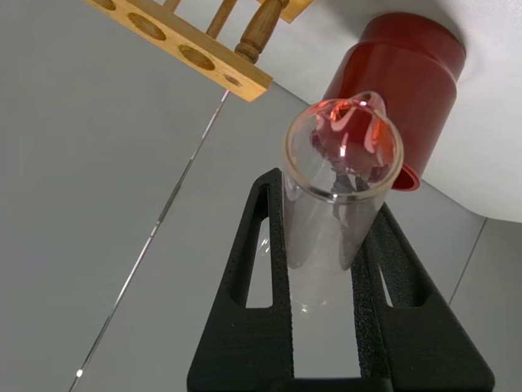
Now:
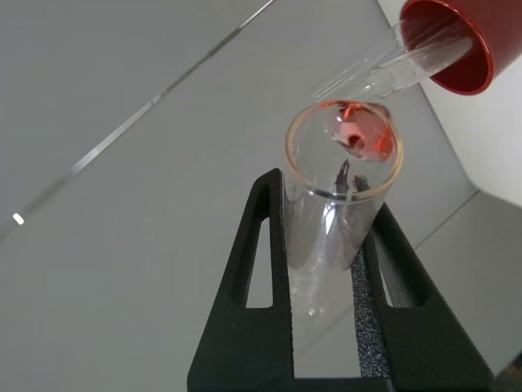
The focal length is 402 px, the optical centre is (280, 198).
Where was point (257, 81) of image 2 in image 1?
[217, 221]
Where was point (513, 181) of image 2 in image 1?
[514, 205]
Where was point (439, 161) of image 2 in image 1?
[432, 207]
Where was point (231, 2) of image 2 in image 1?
[162, 165]
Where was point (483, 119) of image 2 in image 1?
[451, 163]
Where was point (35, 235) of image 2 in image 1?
out of view
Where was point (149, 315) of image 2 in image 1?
out of view
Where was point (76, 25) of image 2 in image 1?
[27, 250]
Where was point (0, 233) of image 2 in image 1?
out of view
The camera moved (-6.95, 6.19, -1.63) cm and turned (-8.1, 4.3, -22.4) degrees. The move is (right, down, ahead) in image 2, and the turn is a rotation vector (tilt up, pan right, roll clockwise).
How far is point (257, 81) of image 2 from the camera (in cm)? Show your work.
Same point in image 1: (217, 221)
Lens distortion: small
Corrected for the turn = (217, 221) rotated by (8.1, -4.3, 22.4) degrees = (193, 133)
Shift in x = 193 − 257 = -64 px
Pixels from centre = 193 − 280 = -87 px
Depth = (focal length × move right − pixels from centre × move ahead) / shift = (402 × (-6.95) − (-87) × (-1.63)) / (-64) = (-2793.9 − 141.81) / (-64) = -2935.71 / (-64) = 45.9 cm
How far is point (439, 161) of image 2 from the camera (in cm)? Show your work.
Same point in image 1: (432, 207)
Lens distortion: small
Corrected for the turn = (432, 207) rotated by (8.1, -4.3, 22.4) degrees = (395, 202)
Shift in x = 395 − 439 = -44 px
Pixels from centre = 395 − 280 = 115 px
Depth = (focal length × move right − pixels from centre × move ahead) / shift = (402 × (-6.95) − 115 × (-1.63)) / (-44) = (-2793.9 − (-187.45)) / (-44) = -2606.45 / (-44) = 59.2 cm
